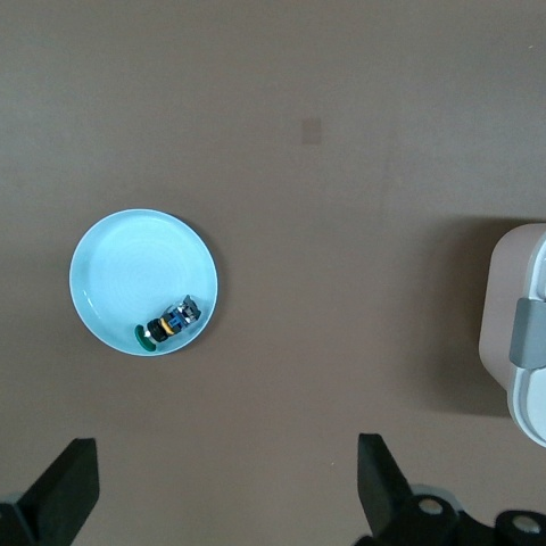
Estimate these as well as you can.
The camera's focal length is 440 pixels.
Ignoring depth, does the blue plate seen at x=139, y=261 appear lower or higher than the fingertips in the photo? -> Higher.
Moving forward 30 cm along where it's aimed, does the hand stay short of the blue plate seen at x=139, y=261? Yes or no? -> Yes.
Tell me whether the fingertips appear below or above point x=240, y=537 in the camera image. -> Above.
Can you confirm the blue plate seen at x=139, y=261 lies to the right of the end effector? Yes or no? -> No.
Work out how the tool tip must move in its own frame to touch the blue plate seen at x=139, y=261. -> 14.1 cm to the left / 4.9 cm up / 39.8 cm forward.
